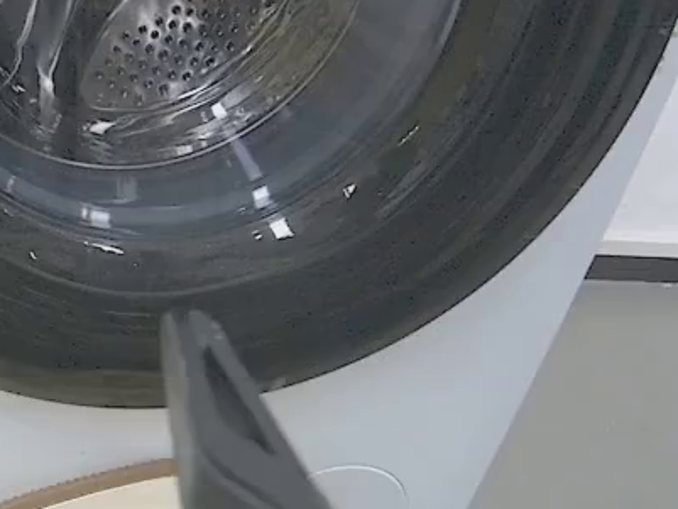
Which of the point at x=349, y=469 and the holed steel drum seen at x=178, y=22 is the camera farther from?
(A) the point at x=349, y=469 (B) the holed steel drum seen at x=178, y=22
A
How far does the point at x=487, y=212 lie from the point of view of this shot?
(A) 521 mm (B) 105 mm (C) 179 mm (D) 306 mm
A
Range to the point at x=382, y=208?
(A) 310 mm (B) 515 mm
B
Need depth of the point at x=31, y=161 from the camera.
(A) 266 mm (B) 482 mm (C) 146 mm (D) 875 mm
B
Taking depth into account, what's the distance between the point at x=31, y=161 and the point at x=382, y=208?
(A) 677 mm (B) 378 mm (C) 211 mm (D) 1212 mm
C
